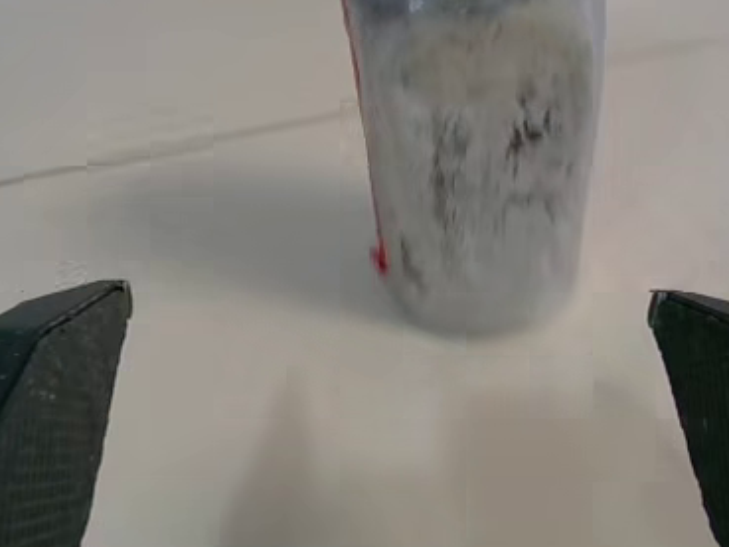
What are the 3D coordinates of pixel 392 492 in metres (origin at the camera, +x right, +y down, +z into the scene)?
(0.006, 0.050, 0.179)

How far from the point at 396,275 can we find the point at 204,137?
13.4 centimetres

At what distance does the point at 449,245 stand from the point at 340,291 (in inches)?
1.89

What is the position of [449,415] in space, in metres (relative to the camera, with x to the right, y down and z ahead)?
(0.021, 0.035, 0.194)

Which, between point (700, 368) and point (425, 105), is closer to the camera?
point (700, 368)

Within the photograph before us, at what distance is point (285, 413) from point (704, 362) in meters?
0.13

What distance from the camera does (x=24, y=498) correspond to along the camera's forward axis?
0.223 ft

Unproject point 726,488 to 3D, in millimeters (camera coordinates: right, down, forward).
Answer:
(39, 24, 86)

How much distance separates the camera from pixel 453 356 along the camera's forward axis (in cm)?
20.9

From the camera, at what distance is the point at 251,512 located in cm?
18.0

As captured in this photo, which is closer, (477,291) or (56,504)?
(56,504)

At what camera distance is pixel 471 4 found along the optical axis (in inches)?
6.02

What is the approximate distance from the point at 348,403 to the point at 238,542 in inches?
1.75

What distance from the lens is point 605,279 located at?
221mm

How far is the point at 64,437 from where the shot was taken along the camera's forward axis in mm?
77

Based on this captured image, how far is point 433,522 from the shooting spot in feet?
0.56

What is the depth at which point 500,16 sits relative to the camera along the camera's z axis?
154mm

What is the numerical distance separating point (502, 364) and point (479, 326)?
0.01m

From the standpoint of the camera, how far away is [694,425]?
0.09 m

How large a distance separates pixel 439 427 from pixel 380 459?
1.7cm
